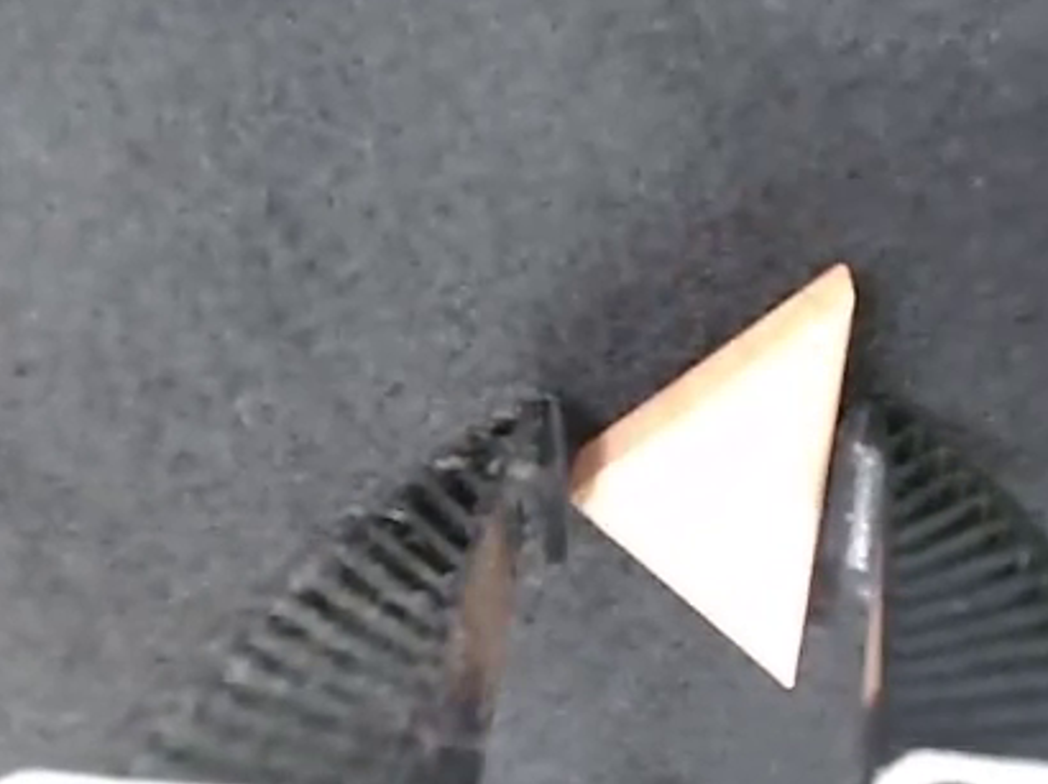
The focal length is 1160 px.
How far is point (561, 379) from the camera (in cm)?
11.4
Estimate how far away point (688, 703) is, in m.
0.134
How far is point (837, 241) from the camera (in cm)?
10.6
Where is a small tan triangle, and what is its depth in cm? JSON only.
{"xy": [727, 483], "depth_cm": 11.0}
